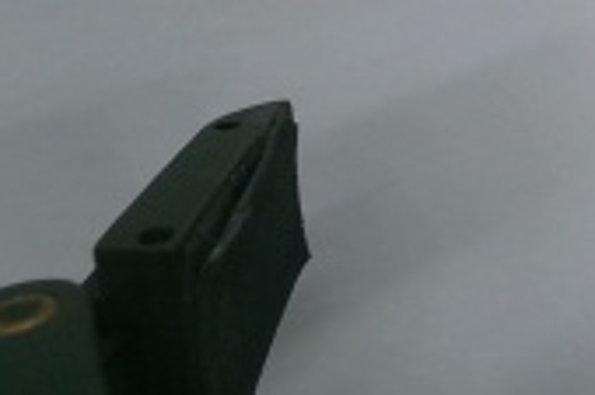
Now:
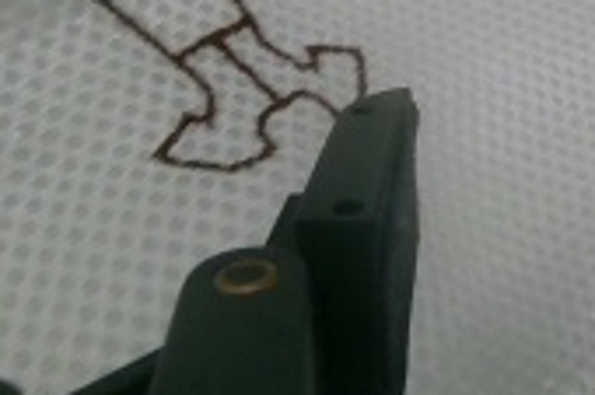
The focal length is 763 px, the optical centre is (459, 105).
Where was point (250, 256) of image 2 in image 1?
on the gripper
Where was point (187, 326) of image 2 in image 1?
on the gripper
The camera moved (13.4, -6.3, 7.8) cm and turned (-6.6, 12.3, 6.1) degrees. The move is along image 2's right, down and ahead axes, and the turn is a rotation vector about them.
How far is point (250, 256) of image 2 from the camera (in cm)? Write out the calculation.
In image 1: it moves with the camera, so can't triangulate
Depth ≈ 7.5 cm
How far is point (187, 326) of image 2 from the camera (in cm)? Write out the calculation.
In image 1: it moves with the camera, so can't triangulate
Depth ≈ 6.4 cm
